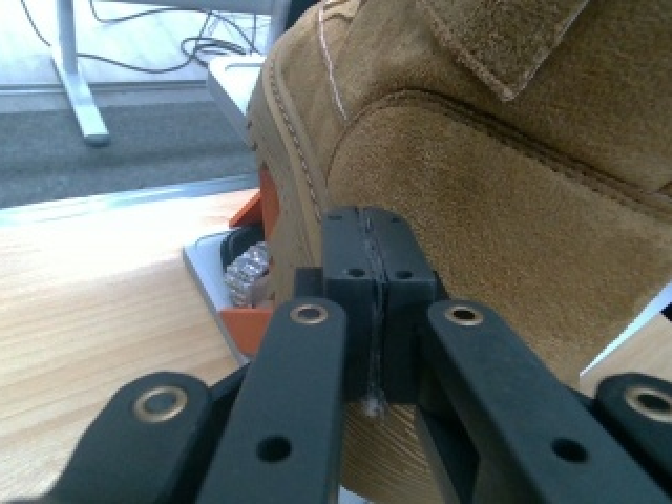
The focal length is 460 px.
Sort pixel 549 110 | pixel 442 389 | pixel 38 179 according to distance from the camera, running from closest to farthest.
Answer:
pixel 442 389
pixel 549 110
pixel 38 179

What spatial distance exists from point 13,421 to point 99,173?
1.14 metres

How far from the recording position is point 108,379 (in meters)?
0.29

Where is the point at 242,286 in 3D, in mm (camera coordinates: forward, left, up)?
(329, 68, -25)

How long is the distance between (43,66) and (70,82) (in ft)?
0.52

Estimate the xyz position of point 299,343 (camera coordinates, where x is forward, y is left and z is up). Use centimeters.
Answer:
(6.9, 0.6, -1.4)

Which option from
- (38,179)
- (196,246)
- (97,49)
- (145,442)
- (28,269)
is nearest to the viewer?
(145,442)

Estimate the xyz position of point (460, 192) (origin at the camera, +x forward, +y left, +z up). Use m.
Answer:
(0.131, -0.036, 0.017)

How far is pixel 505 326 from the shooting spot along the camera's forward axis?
7.4cm

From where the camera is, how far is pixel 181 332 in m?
0.33

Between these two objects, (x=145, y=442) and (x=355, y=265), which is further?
(x=355, y=265)

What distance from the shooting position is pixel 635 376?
0.207 ft

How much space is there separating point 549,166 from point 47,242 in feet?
1.18

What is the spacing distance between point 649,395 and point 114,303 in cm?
34.0

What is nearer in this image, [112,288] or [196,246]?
[112,288]

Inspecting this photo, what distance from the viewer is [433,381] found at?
0.254 ft

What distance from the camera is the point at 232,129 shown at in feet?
5.22

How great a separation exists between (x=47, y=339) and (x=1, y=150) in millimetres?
1174

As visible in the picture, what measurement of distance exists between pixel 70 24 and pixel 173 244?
1.36m

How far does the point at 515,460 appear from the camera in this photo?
5.0cm

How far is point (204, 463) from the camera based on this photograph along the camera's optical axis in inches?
2.28

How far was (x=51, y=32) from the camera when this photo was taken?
155.3cm

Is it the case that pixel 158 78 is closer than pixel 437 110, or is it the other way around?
pixel 437 110
